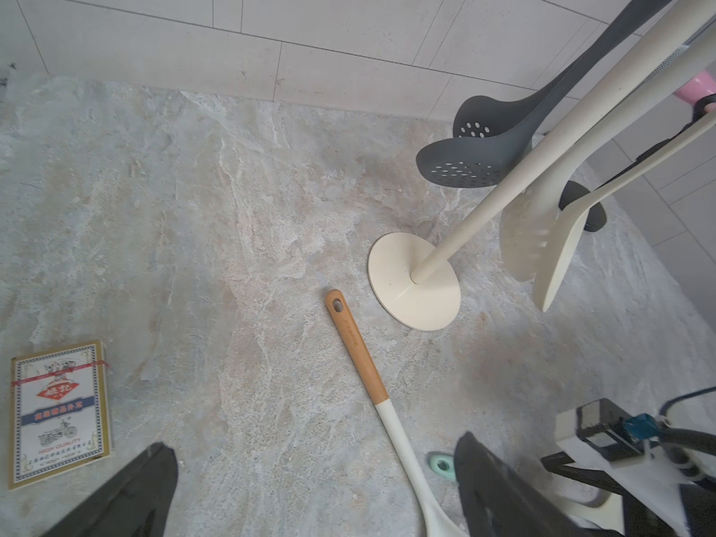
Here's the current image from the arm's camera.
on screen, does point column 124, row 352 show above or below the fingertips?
Above
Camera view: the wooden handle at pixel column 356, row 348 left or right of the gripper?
right
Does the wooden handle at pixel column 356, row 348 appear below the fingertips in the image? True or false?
False
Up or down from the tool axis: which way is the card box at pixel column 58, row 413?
down
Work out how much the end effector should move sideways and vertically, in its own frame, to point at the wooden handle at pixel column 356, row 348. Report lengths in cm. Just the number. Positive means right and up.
(4.1, -11.6)
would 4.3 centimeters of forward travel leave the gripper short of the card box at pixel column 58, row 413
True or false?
True
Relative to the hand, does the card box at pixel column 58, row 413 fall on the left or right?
left
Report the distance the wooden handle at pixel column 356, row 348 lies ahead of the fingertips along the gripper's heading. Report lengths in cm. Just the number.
19.3
